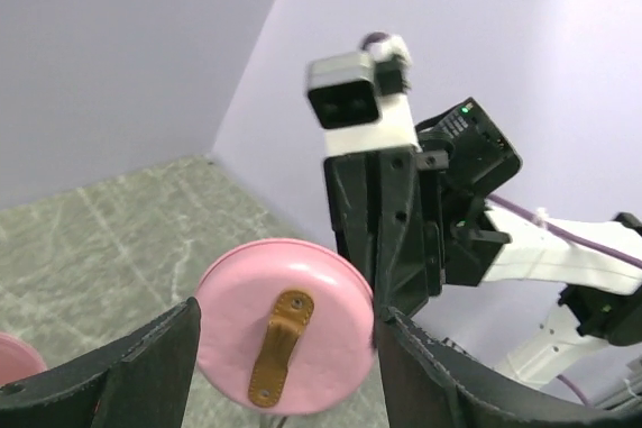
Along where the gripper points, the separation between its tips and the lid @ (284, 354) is 1 in.
